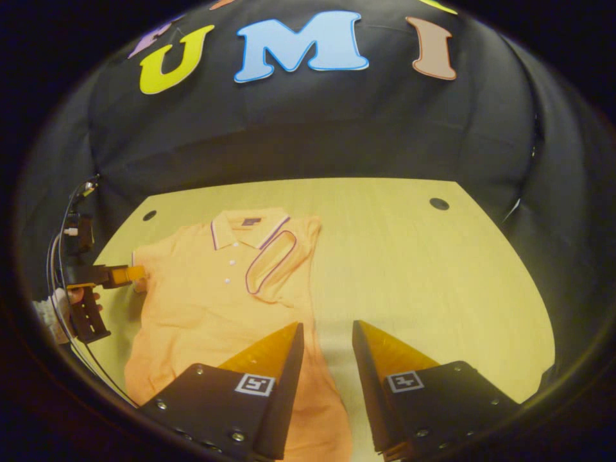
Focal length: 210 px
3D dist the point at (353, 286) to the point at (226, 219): 33 cm
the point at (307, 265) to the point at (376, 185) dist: 37 cm
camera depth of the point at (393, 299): 26 cm
